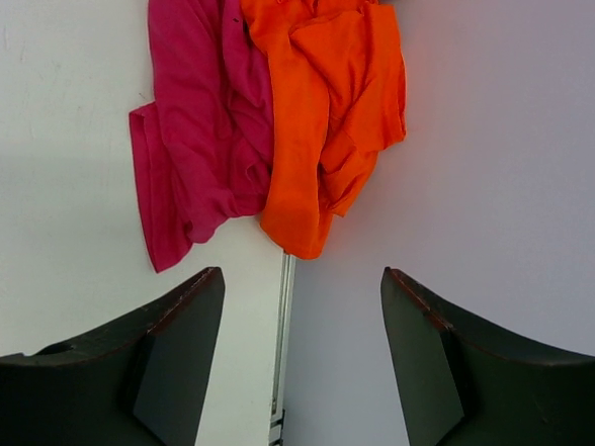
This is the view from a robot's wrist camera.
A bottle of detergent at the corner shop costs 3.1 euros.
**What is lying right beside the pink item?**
An orange cloth

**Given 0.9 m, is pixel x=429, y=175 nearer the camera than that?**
Yes

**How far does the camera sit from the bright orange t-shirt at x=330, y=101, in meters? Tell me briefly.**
Its depth is about 0.401 m.

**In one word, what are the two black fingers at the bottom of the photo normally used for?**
Gripping

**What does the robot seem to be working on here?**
Handling pieces of fabric

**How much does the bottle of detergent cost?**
The bottle of detergent costs 3.1 euros.

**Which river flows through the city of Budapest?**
The Danube flows through Budapest.

